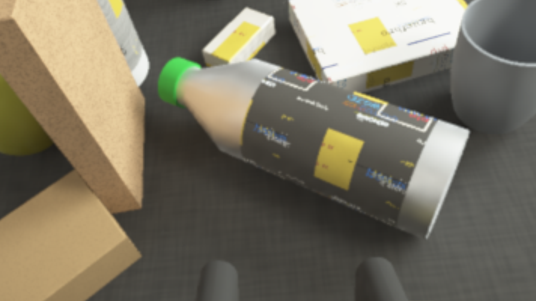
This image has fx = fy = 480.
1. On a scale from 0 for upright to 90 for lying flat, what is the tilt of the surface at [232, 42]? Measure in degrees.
Approximately 89°
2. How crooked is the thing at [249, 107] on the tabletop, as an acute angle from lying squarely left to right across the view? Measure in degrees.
Approximately 30°
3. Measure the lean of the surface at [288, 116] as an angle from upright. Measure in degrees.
Approximately 65°
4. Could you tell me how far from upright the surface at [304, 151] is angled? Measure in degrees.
Approximately 38°
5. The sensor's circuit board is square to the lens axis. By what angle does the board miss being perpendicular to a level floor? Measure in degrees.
Approximately 55°
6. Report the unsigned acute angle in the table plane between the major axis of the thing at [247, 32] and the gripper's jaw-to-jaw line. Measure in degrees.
Approximately 54°
